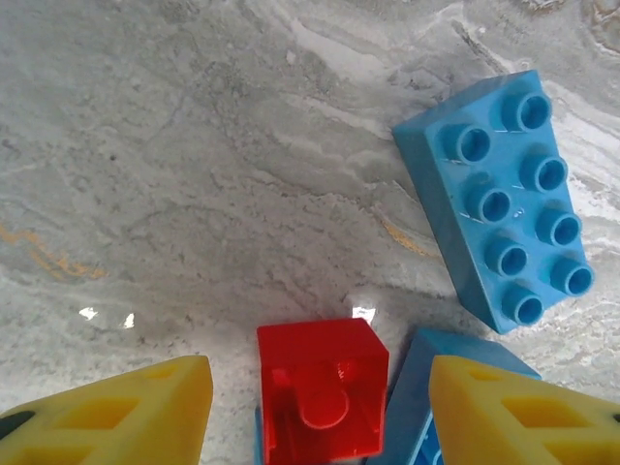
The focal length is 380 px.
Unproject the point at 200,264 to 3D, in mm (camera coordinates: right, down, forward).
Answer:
(-31, 9, 103)

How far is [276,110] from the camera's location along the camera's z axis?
0.318 feet

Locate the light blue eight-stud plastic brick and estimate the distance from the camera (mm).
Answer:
(499, 203), 94 mm

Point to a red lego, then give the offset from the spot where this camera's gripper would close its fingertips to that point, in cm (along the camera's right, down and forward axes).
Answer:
(322,408), offset (0.1, 1.0, 0.4)

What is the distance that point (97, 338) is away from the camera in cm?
10.2

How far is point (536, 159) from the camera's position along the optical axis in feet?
0.300

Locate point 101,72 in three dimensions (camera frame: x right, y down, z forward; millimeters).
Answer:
(-49, -37, 87)

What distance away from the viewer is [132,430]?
58mm

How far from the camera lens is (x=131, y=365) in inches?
4.19

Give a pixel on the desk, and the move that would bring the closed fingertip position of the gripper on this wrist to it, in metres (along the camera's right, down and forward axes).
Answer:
(195, 145), offset (-0.031, -0.057, 0.002)

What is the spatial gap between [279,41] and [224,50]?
1.4 centimetres

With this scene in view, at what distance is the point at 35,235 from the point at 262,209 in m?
0.056

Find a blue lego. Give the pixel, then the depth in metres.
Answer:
(416, 363), 0.115 metres

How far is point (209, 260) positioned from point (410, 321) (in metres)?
0.065

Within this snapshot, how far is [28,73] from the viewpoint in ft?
0.276

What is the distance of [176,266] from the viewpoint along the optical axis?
10.2cm

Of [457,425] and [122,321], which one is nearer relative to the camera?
[457,425]

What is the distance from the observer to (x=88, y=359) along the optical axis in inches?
4.07

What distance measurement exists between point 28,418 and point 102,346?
1.69 inches
